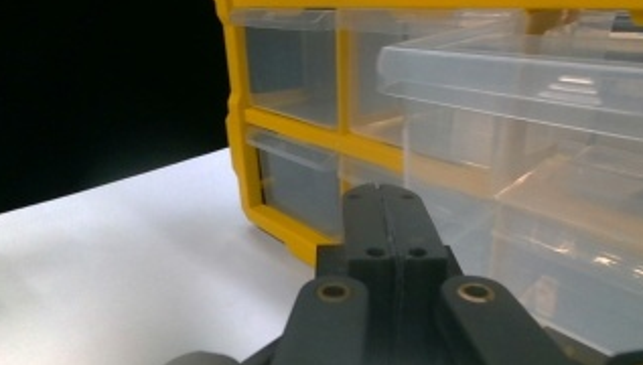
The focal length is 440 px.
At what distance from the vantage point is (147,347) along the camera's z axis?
29.1 centimetres

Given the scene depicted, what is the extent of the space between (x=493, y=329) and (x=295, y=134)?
0.292 m

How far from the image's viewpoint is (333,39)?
0.287m

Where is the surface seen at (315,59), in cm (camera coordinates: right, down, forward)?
(-0.4, -8.5, 30.7)

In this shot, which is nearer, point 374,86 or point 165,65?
point 374,86

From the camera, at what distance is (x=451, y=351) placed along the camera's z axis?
0.211ft

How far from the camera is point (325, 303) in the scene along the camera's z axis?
0.221 feet

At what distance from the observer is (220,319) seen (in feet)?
1.030

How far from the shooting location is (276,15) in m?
0.314

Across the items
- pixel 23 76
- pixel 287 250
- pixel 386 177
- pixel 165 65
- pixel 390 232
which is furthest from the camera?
pixel 165 65

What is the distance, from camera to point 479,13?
8.12 inches

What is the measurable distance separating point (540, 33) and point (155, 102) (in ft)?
3.689

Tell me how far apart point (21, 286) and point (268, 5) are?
0.300 meters

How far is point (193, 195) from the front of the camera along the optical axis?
0.519 meters

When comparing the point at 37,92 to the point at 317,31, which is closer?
the point at 317,31

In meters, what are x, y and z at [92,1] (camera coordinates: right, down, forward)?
(-0.523, -0.415, 1.035)

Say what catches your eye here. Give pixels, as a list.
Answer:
- drawer (597, 104)

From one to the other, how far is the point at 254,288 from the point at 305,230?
65 mm
